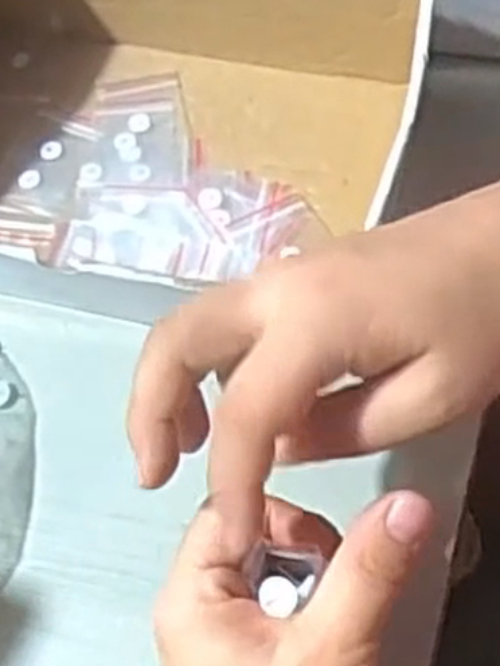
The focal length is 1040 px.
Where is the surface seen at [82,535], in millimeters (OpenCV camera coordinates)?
(-69, 83, 428)

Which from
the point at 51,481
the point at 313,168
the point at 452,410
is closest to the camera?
the point at 452,410

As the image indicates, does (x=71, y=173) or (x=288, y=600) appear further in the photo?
(x=71, y=173)

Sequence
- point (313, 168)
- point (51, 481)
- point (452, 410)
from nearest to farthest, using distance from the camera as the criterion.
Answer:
point (452, 410) < point (51, 481) < point (313, 168)

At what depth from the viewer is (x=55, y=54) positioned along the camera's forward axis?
535mm

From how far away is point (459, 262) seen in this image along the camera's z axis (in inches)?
11.90

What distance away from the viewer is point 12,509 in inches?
17.13

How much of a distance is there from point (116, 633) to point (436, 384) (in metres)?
0.183

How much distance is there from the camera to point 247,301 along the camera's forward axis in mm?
313

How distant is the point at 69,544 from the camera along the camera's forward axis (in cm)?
42.7

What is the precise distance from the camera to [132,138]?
1.669 ft

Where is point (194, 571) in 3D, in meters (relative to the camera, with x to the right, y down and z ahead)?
(-0.017, 0.074, 0.324)

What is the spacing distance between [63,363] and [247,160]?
0.433 feet

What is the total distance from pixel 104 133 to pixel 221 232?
85 millimetres

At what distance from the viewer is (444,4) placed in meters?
0.482

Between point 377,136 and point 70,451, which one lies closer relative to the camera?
point 70,451

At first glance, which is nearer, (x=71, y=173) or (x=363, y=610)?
(x=363, y=610)

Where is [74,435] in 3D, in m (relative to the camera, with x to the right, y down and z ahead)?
(-0.076, 0.044, 0.449)

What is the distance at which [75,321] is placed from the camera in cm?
47.2

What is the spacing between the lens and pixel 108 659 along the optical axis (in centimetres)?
40.3

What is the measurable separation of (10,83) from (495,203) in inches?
12.04

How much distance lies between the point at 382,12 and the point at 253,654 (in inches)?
11.89

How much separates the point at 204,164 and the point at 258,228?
48mm
